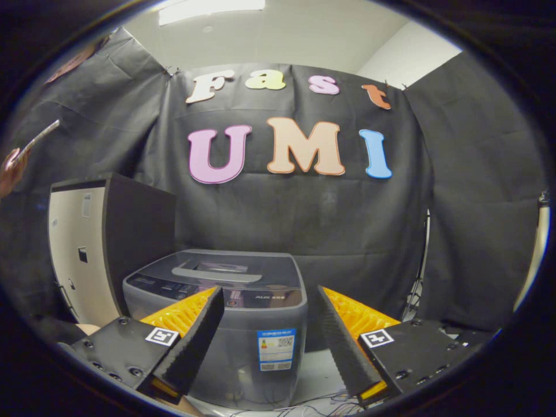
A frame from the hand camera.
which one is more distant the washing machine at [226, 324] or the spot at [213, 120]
Farther: the spot at [213, 120]
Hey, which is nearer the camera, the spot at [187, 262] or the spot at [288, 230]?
I'd say the spot at [187, 262].
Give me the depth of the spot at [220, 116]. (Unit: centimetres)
Maybe 78.4 cm.
